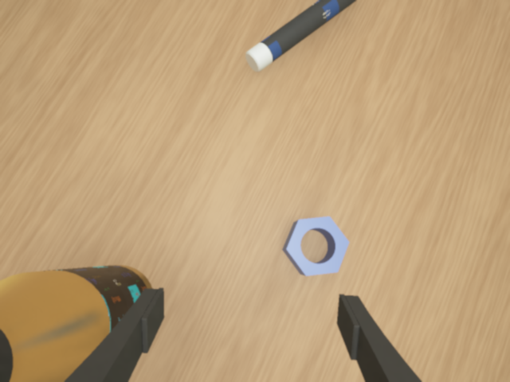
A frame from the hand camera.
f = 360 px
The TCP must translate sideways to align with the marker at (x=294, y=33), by 3.1 centimeters to the right.
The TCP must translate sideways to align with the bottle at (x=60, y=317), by 6.8 centimeters to the left.
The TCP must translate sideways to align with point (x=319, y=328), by 4.7 centimeters to the right.
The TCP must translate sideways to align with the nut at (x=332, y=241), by 5.6 centimeters to the right.
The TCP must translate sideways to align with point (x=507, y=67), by 21.4 centimeters to the right.
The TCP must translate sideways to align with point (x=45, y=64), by 16.1 centimeters to the left.
